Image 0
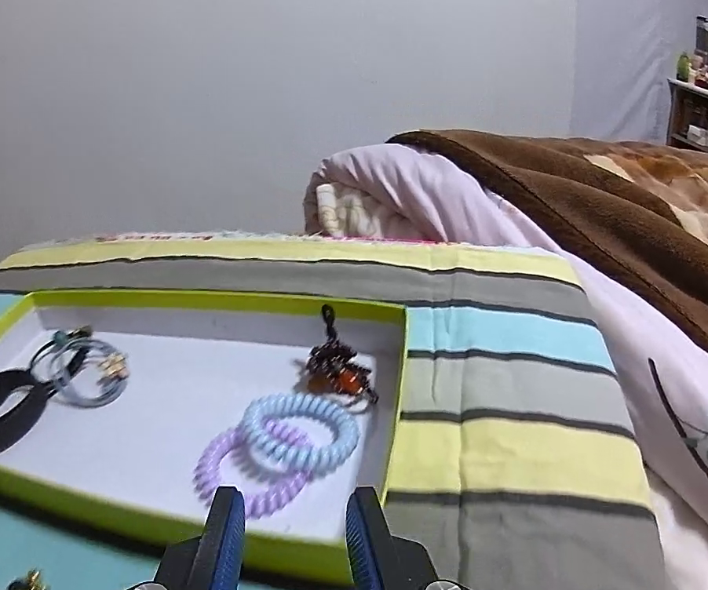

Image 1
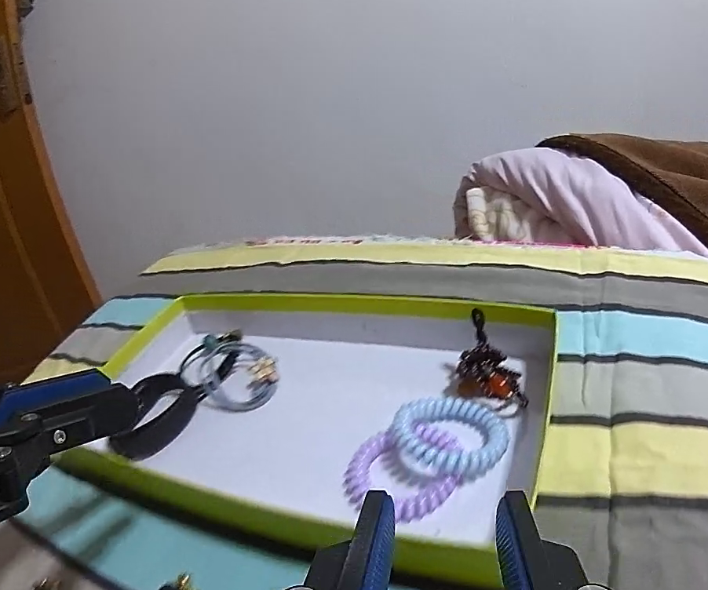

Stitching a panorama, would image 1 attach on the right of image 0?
no
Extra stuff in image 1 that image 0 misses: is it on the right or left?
left
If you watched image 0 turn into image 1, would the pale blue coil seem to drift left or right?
right
